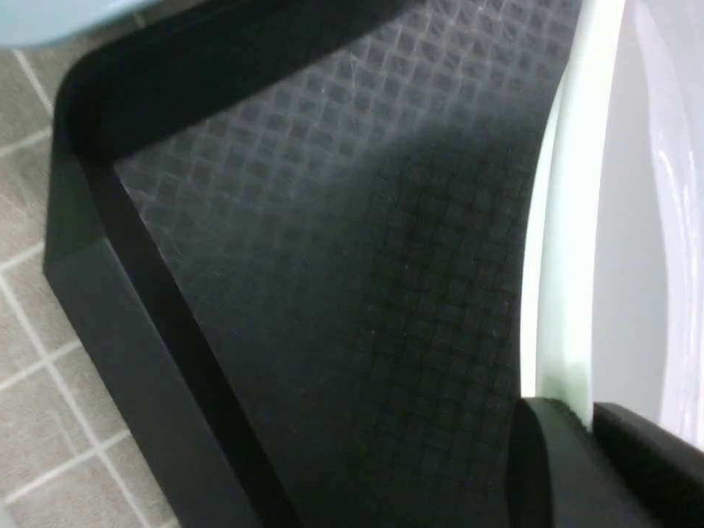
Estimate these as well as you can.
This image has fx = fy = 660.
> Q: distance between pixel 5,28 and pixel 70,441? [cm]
15.5
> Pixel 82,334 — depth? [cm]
23.3
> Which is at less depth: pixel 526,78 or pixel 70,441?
pixel 70,441
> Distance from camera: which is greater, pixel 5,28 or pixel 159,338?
pixel 159,338
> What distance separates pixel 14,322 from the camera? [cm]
25.2
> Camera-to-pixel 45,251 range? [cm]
23.4
